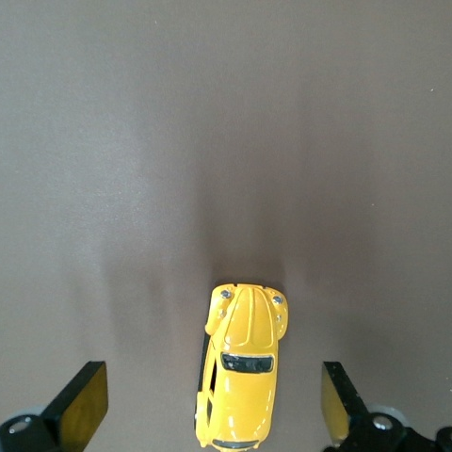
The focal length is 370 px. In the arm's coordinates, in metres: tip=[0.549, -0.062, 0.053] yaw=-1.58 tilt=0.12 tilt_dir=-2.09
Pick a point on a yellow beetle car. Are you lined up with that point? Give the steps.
Yellow beetle car: at (240, 378)
Going straight down, the gripper lands at: (212, 328)
Gap right in the image ≈ 0.014 m
Gap up in the image ≈ -0.023 m
Image right, in the arm's axes = (cos(yaw), sin(yaw)) = (cos(-1.58), sin(-1.58)) = (-0.009, -1.000)
Image up, in the arm's axes = (-sin(yaw), cos(yaw)) = (1.000, -0.009)
Move = gap right × image right + gap up × image up = 0.014 × (-0.009, -1.000) + (-0.023) × (1.000, -0.009) = (-0.023, -0.014) m
Goal = tip + move = (0.549, -0.062) + (-0.023, -0.014) = (0.526, -0.076) m
Distance to move = √((-0.023)² + (-0.014)²) = 0.027 m
Lined up (within 0.02 m)? 0.027 ≥ 0.02, so no
